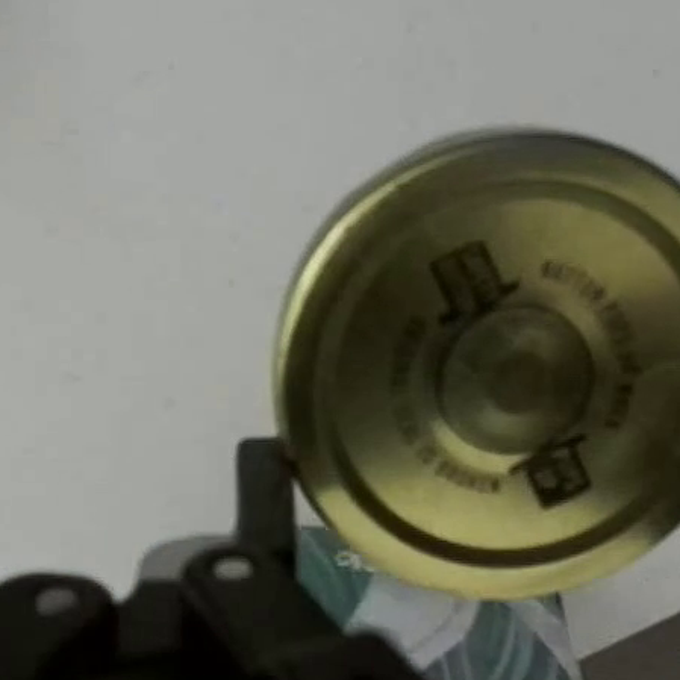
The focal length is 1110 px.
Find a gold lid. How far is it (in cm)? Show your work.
Location: (520, 344)
Edges: (469, 593), (561, 135)
Size in pixels = √((561 − 469)² + (593 − 135)²) = 467 px
True size ≈ 6.7 cm
Depth = focal length × true size ÷ size in pixels = 1110 × 6.7 ÷ 467 = 15.9 cm
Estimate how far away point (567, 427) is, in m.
0.156
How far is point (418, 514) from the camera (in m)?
0.160
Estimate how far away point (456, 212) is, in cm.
14.7
